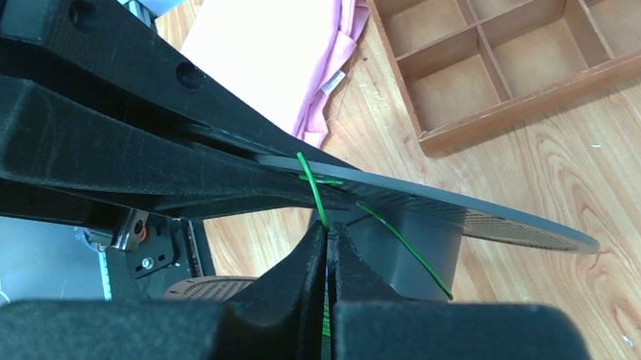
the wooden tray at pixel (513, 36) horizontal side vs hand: right
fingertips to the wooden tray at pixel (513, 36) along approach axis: 29.3 cm
